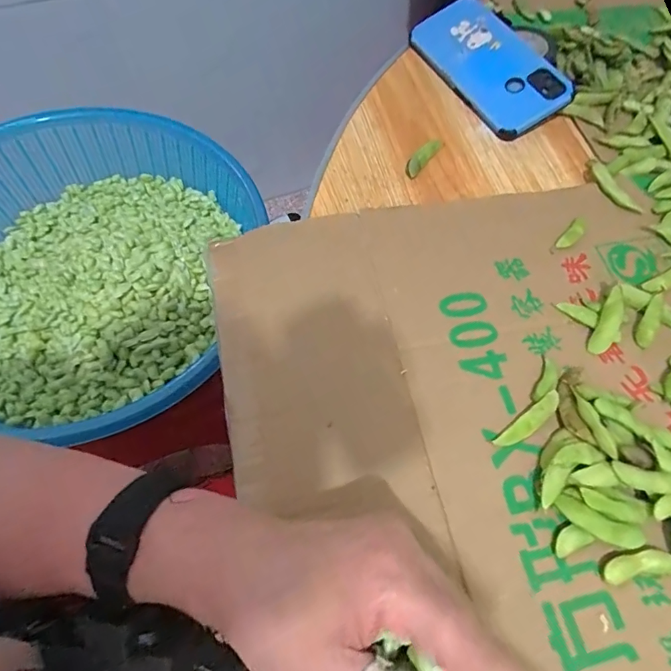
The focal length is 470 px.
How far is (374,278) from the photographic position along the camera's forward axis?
0.338 metres

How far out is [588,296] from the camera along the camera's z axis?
0.347 m

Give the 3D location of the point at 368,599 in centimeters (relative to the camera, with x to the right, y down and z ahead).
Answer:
(1.3, 9.9, 17.9)

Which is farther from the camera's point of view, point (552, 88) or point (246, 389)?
point (552, 88)

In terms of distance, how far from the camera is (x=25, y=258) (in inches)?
22.56

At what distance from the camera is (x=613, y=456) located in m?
0.276

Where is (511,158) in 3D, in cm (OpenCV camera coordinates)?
(15.6, -15.7, 41.2)

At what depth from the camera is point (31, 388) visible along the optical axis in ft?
1.631

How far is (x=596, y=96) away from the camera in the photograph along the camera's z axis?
434mm

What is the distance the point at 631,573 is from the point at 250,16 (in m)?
1.064

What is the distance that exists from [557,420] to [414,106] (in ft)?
0.984

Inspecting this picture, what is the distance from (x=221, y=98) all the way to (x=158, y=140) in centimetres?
72.4

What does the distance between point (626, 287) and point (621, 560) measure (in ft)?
0.599

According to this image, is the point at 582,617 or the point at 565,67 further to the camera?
the point at 565,67

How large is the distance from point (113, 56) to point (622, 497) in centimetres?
117.1

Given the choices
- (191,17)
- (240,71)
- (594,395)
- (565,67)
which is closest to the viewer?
(594,395)

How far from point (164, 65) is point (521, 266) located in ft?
3.364

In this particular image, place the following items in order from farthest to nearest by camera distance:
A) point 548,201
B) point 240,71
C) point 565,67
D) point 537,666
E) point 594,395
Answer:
point 240,71
point 565,67
point 548,201
point 594,395
point 537,666

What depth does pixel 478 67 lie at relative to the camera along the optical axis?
1.436ft

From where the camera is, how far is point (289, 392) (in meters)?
0.300

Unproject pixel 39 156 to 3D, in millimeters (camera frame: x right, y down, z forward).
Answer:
(-362, -220, 573)

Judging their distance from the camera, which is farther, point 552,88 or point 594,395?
point 552,88

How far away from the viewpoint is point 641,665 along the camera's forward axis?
24.8cm
